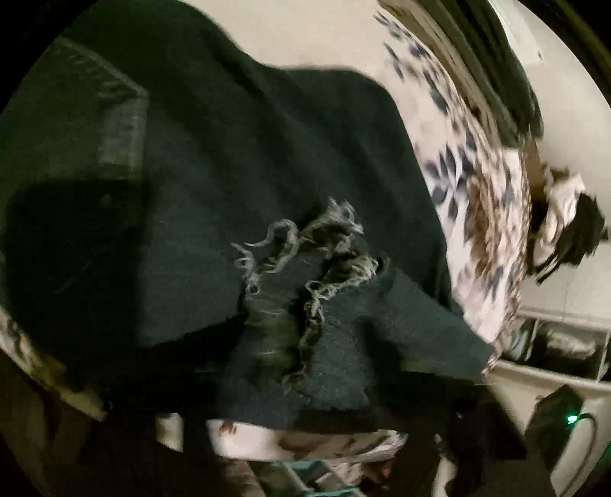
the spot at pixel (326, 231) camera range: 11 cm
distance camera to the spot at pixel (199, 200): 9 cm
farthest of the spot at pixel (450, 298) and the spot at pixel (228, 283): the spot at pixel (450, 298)
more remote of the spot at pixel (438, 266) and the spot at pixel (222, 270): the spot at pixel (438, 266)
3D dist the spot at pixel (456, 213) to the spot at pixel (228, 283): 20 cm
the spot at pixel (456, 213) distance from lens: 18 cm
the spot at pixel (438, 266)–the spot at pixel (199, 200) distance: 16 cm
